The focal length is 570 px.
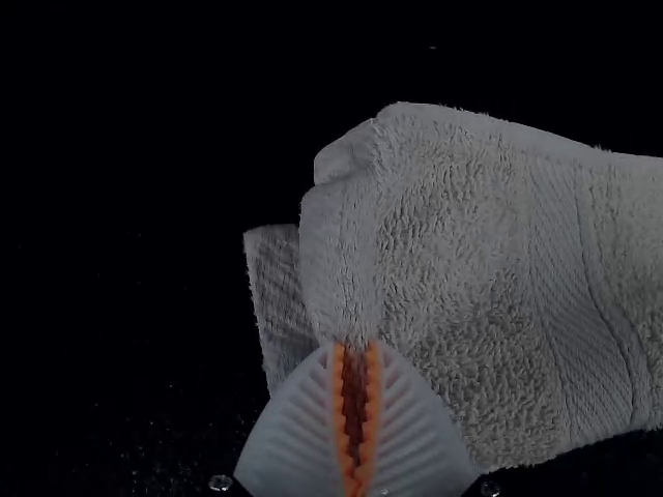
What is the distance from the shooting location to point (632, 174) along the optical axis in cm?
15.7

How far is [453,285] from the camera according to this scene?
15.2 centimetres

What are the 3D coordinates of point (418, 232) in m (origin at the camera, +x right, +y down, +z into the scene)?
(0.015, -0.007, 0.152)

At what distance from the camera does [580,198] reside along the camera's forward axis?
15.8 centimetres

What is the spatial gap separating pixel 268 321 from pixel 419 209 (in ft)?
0.171

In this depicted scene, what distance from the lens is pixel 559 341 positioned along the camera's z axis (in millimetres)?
151

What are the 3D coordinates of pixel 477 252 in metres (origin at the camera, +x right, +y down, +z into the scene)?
(0.032, -0.002, 0.154)

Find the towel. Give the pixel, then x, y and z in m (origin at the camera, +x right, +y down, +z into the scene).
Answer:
(456, 260), at (0.026, 0.000, 0.153)

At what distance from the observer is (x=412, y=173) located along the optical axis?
0.154m

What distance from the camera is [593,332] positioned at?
0.495 ft

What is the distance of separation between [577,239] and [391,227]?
0.182ft

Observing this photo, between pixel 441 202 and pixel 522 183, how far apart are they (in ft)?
0.084

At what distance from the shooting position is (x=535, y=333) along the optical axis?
0.152 metres

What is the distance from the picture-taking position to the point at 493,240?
15.5 cm
